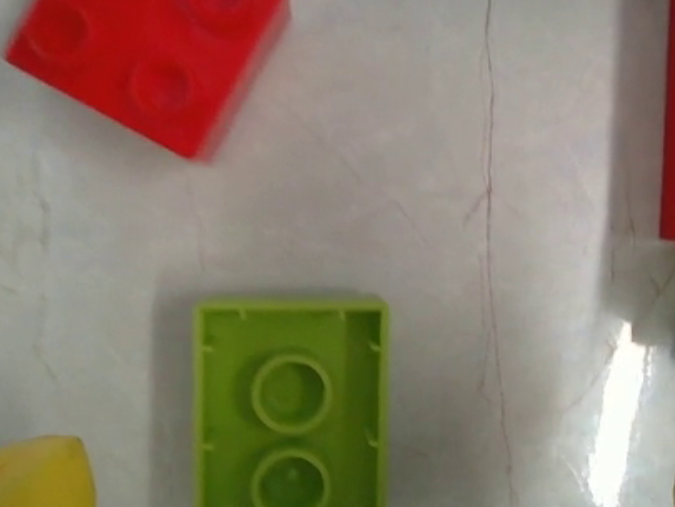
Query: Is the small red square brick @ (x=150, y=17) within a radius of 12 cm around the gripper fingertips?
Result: Yes
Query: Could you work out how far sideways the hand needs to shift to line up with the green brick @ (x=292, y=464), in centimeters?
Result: Close to 1.5 cm to the left.
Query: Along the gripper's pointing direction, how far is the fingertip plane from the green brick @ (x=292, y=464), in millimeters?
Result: Around 13 mm forward.
